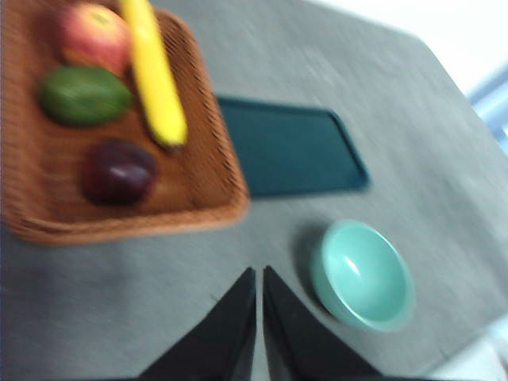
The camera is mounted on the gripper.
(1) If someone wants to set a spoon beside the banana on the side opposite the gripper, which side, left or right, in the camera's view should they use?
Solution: left
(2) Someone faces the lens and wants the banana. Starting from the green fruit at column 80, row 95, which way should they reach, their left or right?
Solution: left
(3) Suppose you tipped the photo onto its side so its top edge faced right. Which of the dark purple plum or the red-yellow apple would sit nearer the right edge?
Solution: the red-yellow apple
